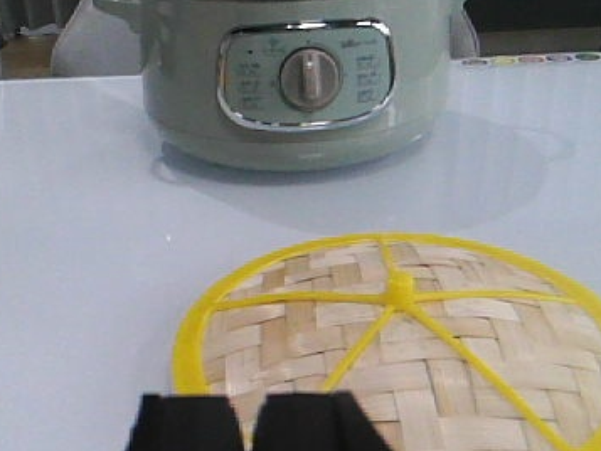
- I need the depth offset of the spot at (122, 42) relative to the woven lid seen at (413, 350), please.
- 56.5 cm
- What's the camera depth reading for the spot at (499, 297)?
- 41.0 cm
- Calculate the distance from the spot at (223, 15) to the woven lid seen at (413, 350).
- 28.7 cm
- Any idea how far the spot at (145, 300) is from the spot at (351, 42)?
- 22.1 cm
- What distance is the spot at (145, 300) from the camera at?
- 47.2 cm
- Estimate the true distance between the spot at (499, 297) and the spot at (440, 66).
- 26.2 cm
- Determine the distance from the spot at (539, 84) to the spot at (122, 42).
- 45.2 cm
